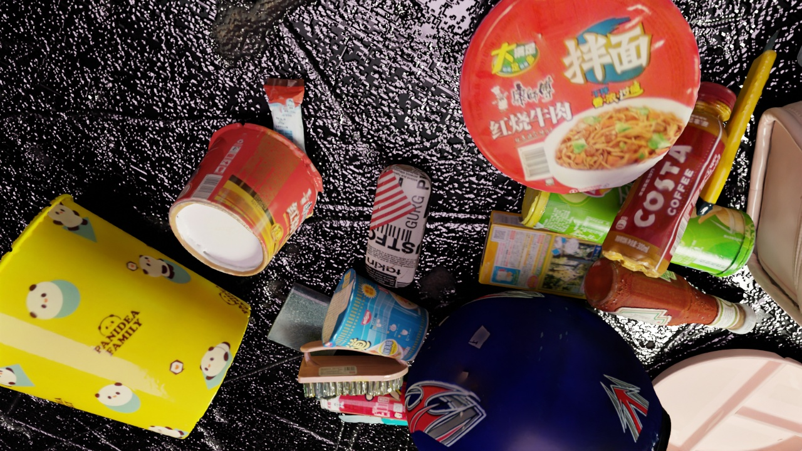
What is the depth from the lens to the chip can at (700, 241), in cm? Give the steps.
Edges: (525, 194), (753, 249)
True size across the view ≈ 23.6 cm
Size in the image = √((753 - 525)² + (249 - 194)²) = 235 px
Focal length ≈ 570 px
Distance = focal length × true size / size in the image = 570 × 23.6 / 235 = 57.2 cm
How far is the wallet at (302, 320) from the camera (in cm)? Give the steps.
Edges: (314, 290), (289, 347)
True size across the view ≈ 8.6 cm
Size in the image = √((314 - 289)² + (347 - 290)²) = 62 px
Distance = focal length × true size / size in the image = 570 × 8.6 / 62 = 79.1 cm
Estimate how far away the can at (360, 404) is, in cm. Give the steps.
Edges: (320, 405), (406, 388)
True size across the view ≈ 12.4 cm
Size in the image = √((406 - 320)² + (405 - 388)²) = 88 px
Distance = focal length × true size / size in the image = 570 × 12.4 / 88 = 80.3 cm
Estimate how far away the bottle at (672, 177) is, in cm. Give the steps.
Edges: (718, 83), (628, 268)
True size across the view ≈ 18.4 cm
Size in the image = √((718 - 628)² + (268 - 83)²) = 206 px
Distance = focal length × true size / size in the image = 570 × 18.4 / 206 = 50.9 cm
